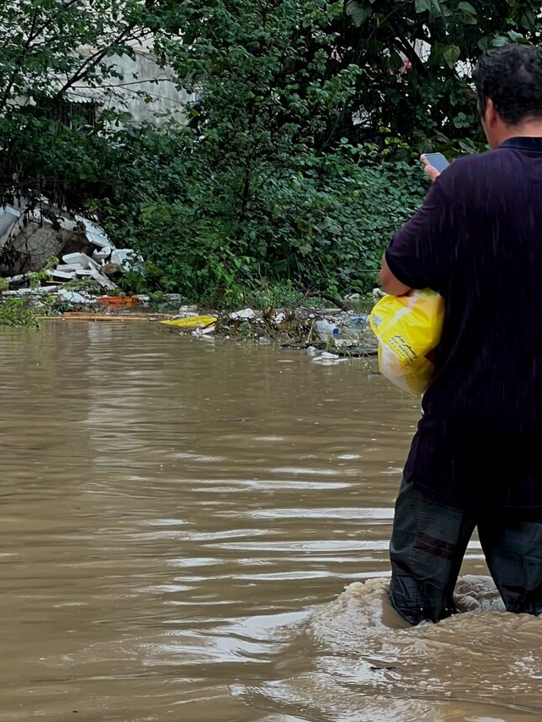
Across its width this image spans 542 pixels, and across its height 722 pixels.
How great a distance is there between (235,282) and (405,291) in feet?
43.6

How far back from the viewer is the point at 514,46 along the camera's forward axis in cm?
392

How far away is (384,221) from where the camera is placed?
60.2 ft

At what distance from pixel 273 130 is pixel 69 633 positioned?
1500 centimetres

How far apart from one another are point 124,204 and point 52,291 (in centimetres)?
261

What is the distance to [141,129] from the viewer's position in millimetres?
20163

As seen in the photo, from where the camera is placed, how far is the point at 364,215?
60.0 ft

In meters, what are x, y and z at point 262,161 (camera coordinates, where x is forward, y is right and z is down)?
(18.22, -0.10, -2.58)

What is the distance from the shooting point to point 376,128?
69.2ft

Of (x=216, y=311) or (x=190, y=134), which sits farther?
(x=190, y=134)

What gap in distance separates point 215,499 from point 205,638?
2.08 metres

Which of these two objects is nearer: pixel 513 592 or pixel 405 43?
pixel 513 592

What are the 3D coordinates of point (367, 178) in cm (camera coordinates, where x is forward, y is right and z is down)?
(1863, 127, -242)

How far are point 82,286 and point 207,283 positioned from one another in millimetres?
1624

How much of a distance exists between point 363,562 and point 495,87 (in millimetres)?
1937

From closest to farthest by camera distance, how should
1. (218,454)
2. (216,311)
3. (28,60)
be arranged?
(218,454), (216,311), (28,60)

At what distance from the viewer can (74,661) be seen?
3850 mm

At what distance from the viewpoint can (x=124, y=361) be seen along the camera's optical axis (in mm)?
11507

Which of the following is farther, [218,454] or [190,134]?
[190,134]

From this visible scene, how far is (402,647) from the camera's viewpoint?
3892 mm

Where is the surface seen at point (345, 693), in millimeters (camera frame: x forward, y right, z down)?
(3569, 189, 838)

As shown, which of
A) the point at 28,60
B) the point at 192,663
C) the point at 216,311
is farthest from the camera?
the point at 28,60

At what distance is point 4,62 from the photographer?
1920 cm
